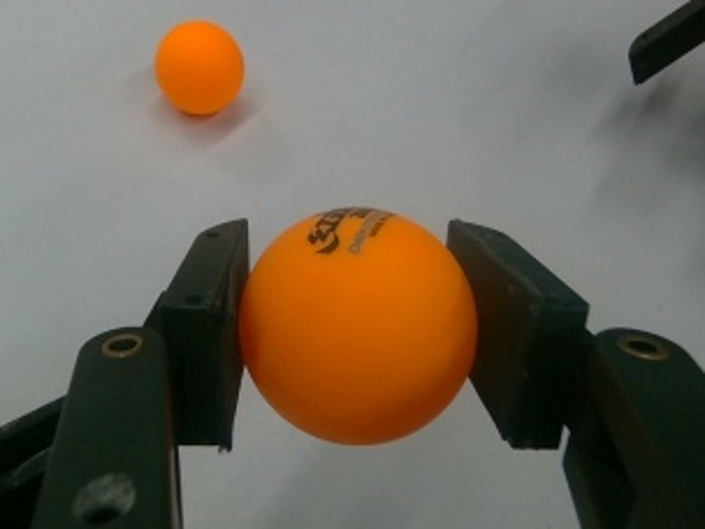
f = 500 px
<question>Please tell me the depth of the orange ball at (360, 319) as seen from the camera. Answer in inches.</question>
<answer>about 3.1 inches</answer>
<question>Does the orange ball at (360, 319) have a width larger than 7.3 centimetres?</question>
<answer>no</answer>
